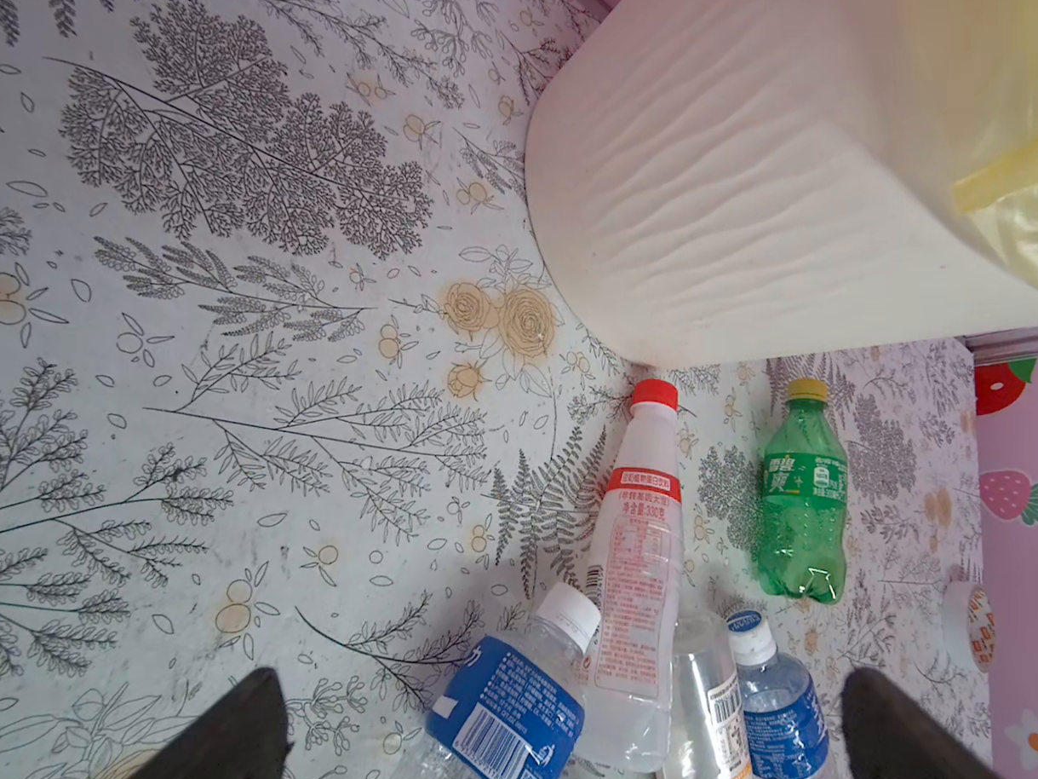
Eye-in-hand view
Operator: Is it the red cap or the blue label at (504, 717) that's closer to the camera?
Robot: The blue label.
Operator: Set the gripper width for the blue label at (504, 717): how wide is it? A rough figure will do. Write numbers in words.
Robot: Six centimetres.
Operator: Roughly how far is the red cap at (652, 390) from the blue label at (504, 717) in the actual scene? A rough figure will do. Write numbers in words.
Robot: Twenty centimetres.
